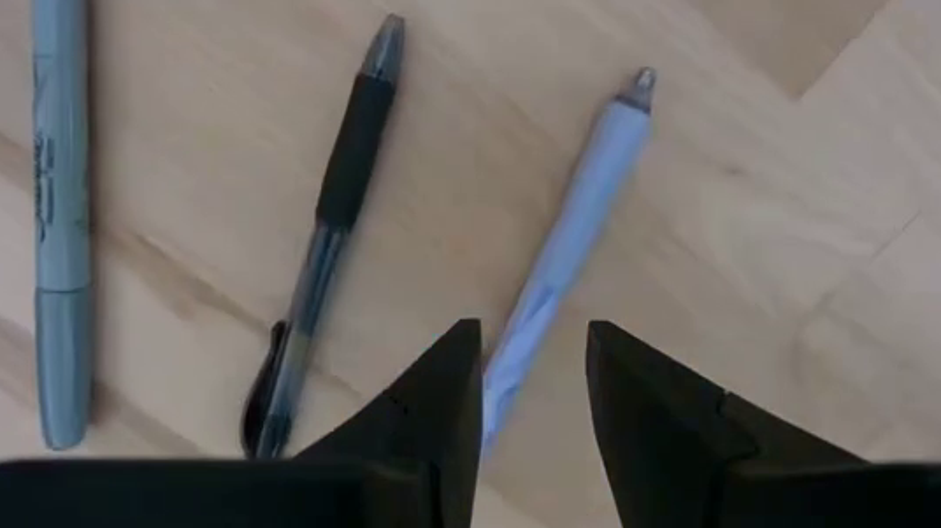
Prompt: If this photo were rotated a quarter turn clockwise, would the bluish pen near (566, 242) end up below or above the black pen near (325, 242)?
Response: below

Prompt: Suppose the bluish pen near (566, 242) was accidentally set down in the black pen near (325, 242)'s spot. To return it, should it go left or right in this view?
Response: right

